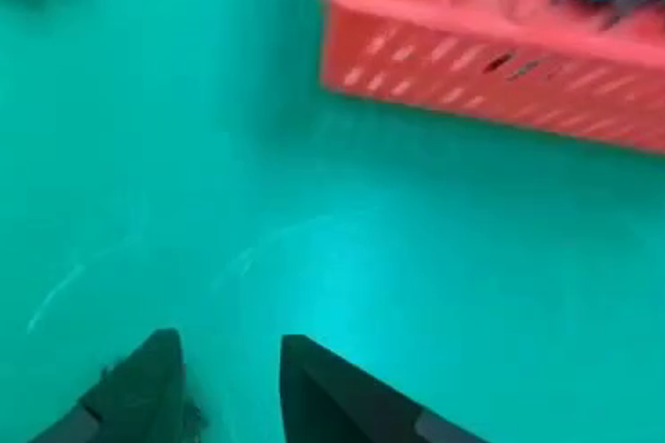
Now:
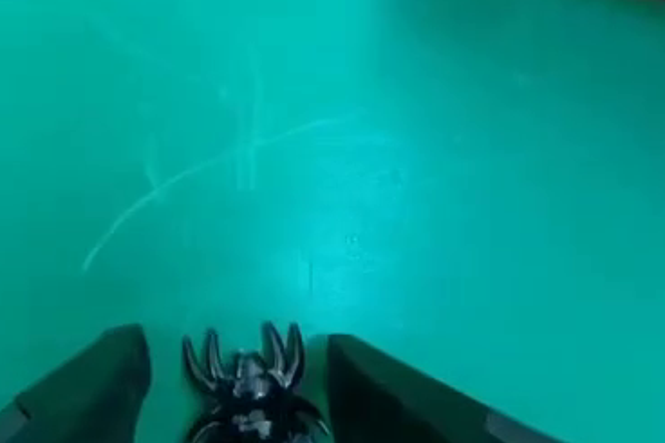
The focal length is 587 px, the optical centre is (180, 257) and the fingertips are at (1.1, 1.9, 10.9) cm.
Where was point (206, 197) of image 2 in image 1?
[112, 270]
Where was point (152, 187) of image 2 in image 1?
[73, 268]
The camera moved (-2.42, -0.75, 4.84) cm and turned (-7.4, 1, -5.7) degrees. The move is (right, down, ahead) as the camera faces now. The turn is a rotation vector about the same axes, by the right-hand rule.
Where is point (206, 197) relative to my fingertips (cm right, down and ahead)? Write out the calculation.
Same point in image 1: (112, 270)
Lens distortion: small
Without the rotation = (112, 270) rotated by (7.4, -1, 5.7) degrees = (104, 187)
Shift in x = 104 − 206 = -102 px
Pixels from centre = 104 − 180 = -76 px
Depth = (focal length × move right − pixels from centre × move ahead) / shift = (587 × (-2.42) − (-76) × 4.84) / (-102) = (-1420.54 − (-367.84)) / (-102) = -1052.7 / (-102) = 10.3 cm
Right of the camera = (x − centre x) × depth / focal length = (206 − 180) × 10.3 / 587 = 0.5 cm
Down from the camera = (y − centre y) × depth / focal length = (197 − 257) × 10.3 / 587 = -1.1 cm
Offset = (right, down, depth) − fingertips = (0.5, -1.1, 10.3) − (1.1, 1.9, 10.9) = (-0.6, -3.0, -0.6) cm
Between the fingers? no
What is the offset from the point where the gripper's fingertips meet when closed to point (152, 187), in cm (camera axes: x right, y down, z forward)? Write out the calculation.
Same point in image 1: (73, 268)
Lens distortion: small
Without the rotation = (73, 268) rotated by (7.4, -1, 5.7) degrees = (65, 181)
Shift in x = 65 − 152 = -87 px
Pixels from centre = 65 − 180 = -115 px
Depth = (focal length × move right − pixels from centre × move ahead) / shift = (587 × (-2.42) − (-115) × 4.84) / (-87) = (-1420.54 − (-556.6)) / (-87) = -863.94 / (-87) = 9.9 cm
Right of the camera = (x − centre x) × depth / focal length = (152 − 180) × 9.9 / 587 = -0.5 cm
Down from the camera = (y − centre y) × depth / focal length = (187 − 257) × 9.9 / 587 = -1.2 cm
Offset = (right, down, depth) − fingertips = (-0.5, -1.2, 9.9) − (1.1, 1.9, 10.9) = (-1.6, -3.1, -1.0) cm
Between the fingers? no
